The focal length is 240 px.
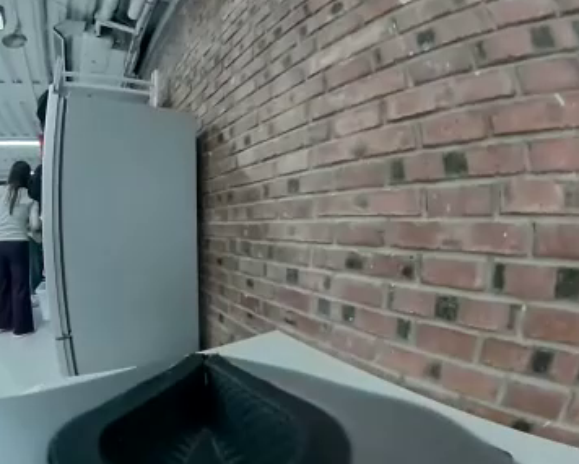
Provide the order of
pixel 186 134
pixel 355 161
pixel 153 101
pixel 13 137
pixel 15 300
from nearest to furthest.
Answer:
pixel 355 161, pixel 186 134, pixel 153 101, pixel 15 300, pixel 13 137

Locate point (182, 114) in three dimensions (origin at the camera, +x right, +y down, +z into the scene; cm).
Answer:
(-38.9, -46.8, 84.2)

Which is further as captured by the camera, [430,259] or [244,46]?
[244,46]

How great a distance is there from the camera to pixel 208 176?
3.144 feet

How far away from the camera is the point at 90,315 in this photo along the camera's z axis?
59.9 cm

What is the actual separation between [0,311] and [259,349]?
2809 millimetres

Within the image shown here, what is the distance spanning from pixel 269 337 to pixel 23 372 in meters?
1.903

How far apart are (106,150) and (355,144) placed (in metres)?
0.741

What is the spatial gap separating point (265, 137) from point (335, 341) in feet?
1.903

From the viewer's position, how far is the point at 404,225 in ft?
1.549

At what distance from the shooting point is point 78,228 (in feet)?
1.883

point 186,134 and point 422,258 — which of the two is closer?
point 422,258

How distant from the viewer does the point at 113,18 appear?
1.143m

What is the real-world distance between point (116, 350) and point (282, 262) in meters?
0.662

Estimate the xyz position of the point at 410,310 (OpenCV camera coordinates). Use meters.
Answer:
(0.233, 0.142, 0.462)

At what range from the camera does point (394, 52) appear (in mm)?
444

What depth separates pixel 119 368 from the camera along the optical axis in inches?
26.27

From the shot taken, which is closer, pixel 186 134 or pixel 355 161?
pixel 355 161

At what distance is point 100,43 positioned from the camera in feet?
4.272

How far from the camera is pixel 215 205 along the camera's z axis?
931mm

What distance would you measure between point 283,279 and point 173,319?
0.487 metres

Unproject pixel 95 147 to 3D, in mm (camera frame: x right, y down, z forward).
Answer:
(-608, -290, 603)

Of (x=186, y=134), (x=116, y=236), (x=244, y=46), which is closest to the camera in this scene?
(x=116, y=236)
